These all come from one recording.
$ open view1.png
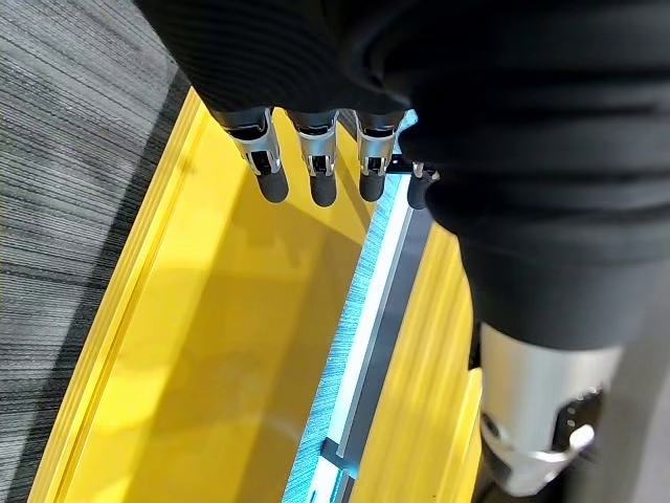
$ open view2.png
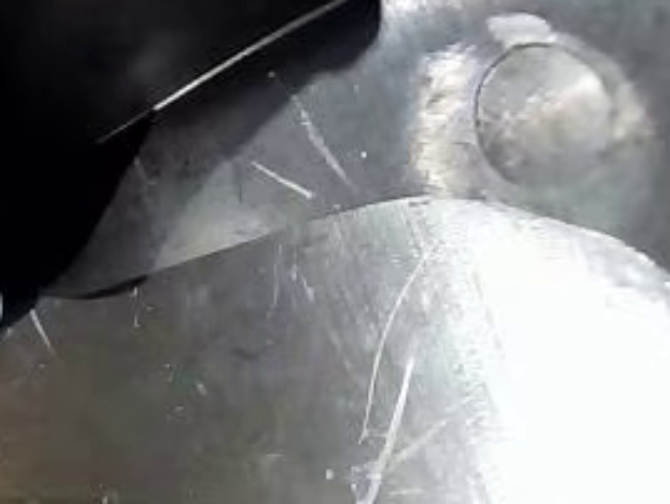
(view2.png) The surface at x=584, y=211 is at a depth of ninety-four millimetres.
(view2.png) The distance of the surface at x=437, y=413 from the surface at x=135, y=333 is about forty-one millimetres.
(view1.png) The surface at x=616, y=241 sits forty-seven millimetres from the camera.
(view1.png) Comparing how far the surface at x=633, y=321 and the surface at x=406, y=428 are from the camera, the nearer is the surface at x=633, y=321.
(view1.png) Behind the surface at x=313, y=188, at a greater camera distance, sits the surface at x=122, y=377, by one hundred sixty-eight millimetres.
